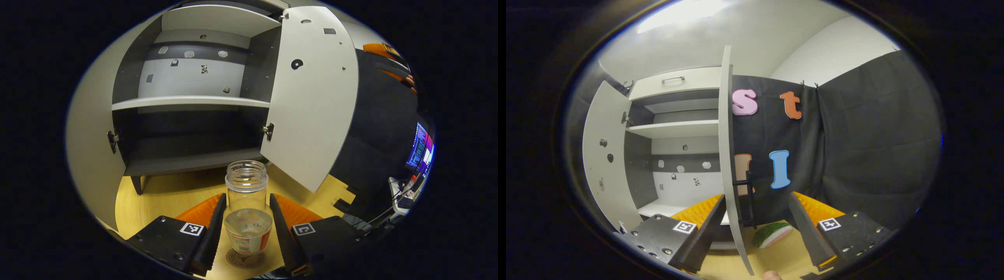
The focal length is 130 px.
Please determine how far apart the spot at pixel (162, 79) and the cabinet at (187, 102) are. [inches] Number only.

12.7

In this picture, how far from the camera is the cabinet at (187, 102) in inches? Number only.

9.7

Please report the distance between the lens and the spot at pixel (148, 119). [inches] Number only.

14.9

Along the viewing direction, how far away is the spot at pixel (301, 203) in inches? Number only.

14.0

